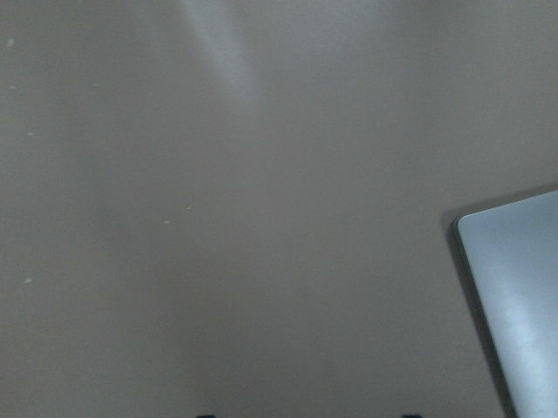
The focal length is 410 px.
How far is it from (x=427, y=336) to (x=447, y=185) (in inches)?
5.53

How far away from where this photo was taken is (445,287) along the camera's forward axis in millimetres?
371

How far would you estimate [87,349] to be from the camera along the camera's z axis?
35.1 centimetres

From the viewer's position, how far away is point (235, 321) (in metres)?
0.360

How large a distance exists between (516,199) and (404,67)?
166 mm

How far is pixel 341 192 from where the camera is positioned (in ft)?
1.231

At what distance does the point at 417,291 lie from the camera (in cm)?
37.1

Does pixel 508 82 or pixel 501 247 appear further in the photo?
pixel 508 82

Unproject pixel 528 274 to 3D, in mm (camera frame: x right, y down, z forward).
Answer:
(227, 58, 369)

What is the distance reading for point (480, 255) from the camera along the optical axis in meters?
0.369

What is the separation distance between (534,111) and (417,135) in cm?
12.2

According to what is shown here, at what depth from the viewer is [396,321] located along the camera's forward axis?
1.207 feet

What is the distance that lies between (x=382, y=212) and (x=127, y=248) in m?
0.232

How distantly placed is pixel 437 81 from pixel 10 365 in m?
0.463

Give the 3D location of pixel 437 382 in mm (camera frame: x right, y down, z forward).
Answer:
(142, 155, 365)

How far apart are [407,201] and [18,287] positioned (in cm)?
35.5

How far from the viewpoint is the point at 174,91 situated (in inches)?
14.71

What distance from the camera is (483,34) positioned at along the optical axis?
1.305ft

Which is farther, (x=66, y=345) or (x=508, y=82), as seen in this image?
(x=508, y=82)

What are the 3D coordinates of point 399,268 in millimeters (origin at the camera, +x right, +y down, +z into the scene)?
(110, 53, 372)

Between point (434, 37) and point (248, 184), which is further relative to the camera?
point (434, 37)
